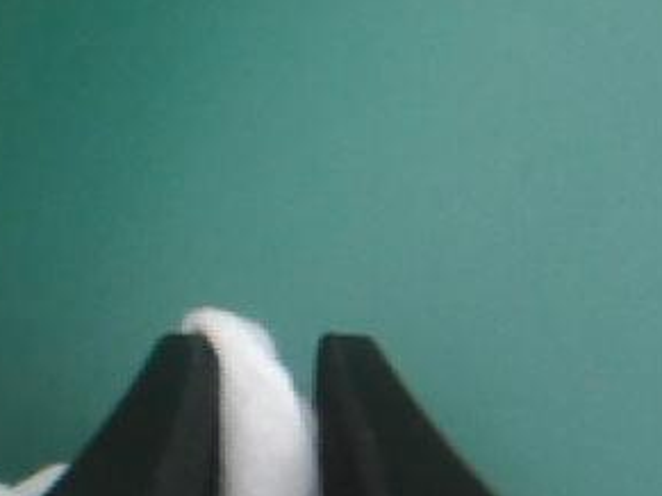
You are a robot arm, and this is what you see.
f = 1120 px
farther from camera: the spot at pixel 185,201 than the spot at pixel 176,447?
yes
how far away is the spot at pixel 203,80 from the camera in this shot
[millimetres]
231
Report the depth value at the spot at pixel 133,58. [millimetres]
233
How far is the spot at pixel 353,73 from where the picture was taken? [millimetres]
230
Can you measure the spot at pixel 133,58 to the spot at pixel 203,80? [millimetres]
16
If I'm looking through this camera, how far away is the spot at pixel 474,92? [millimetres]
227
